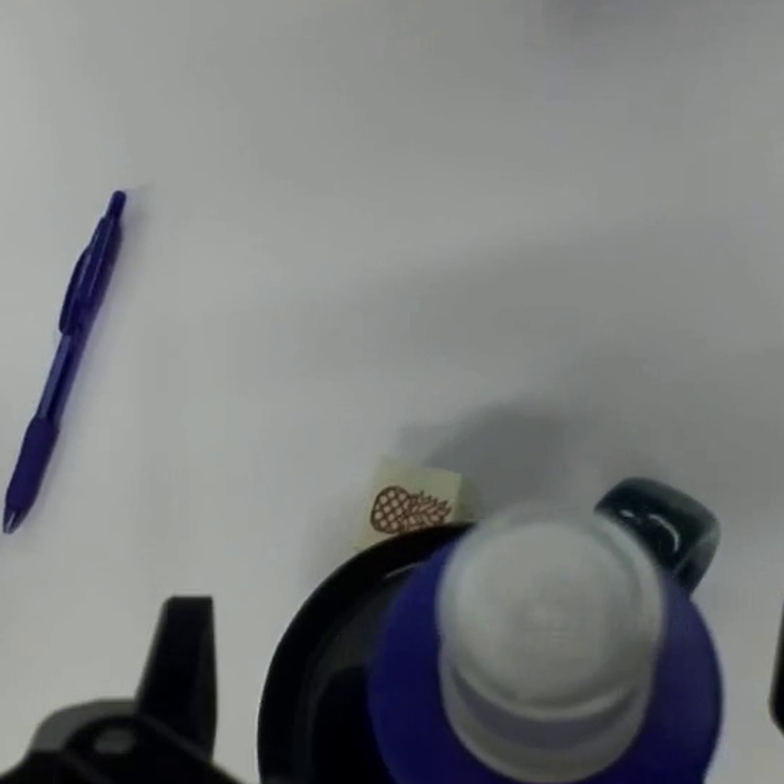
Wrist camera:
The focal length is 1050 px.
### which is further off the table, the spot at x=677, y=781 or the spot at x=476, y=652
the spot at x=476, y=652

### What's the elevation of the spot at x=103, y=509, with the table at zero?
around 0.0 cm

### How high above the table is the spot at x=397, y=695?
around 18.7 cm

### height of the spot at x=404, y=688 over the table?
around 18.7 cm

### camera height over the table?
around 33.5 cm

